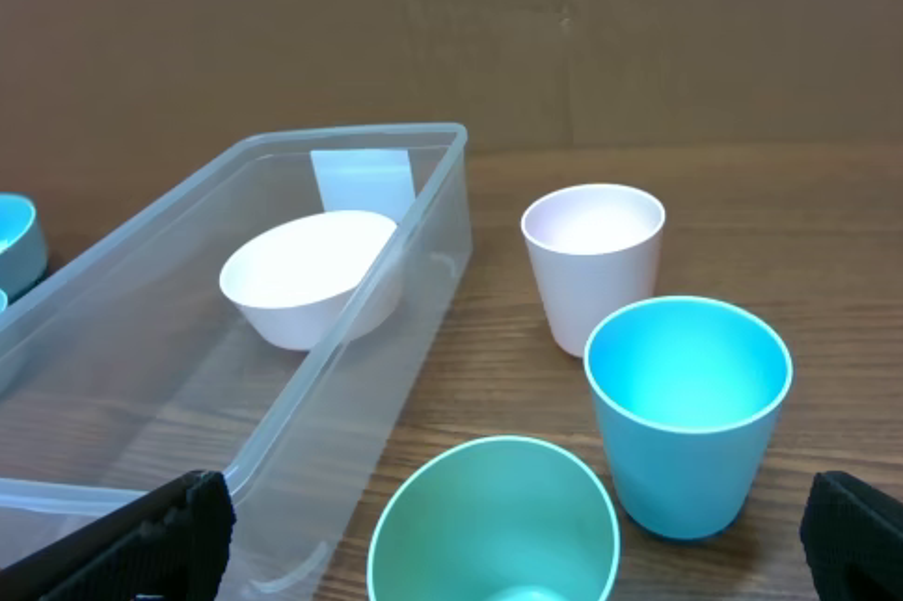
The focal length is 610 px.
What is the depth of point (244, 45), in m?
0.63
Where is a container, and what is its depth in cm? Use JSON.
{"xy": [144, 417], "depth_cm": 36.5}
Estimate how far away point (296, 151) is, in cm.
46.2
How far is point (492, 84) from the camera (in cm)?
59.9
